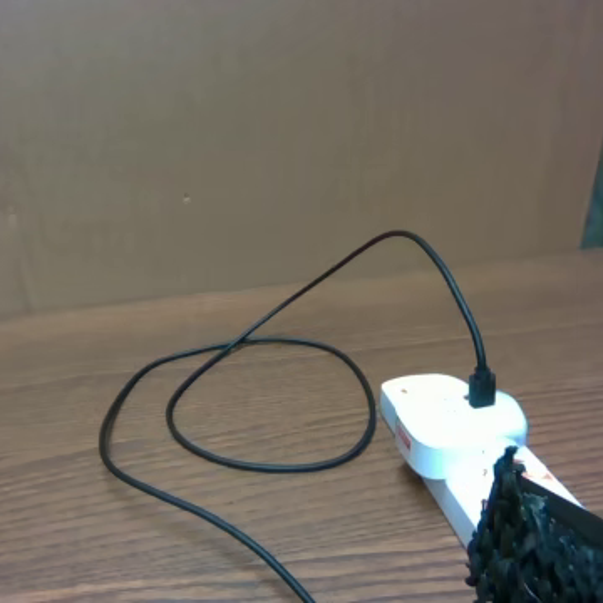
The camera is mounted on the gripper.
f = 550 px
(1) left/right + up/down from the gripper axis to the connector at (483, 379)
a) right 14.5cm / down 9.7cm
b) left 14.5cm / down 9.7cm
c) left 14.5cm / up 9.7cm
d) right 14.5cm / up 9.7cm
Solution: a)
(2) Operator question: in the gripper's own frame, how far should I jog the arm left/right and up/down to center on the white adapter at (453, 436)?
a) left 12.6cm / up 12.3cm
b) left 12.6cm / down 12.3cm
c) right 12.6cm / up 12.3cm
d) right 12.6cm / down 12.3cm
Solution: d)
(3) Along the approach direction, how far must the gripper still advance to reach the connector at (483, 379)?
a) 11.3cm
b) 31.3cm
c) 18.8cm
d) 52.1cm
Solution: c)
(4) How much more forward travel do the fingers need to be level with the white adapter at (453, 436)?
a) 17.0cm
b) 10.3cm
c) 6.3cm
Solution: a)
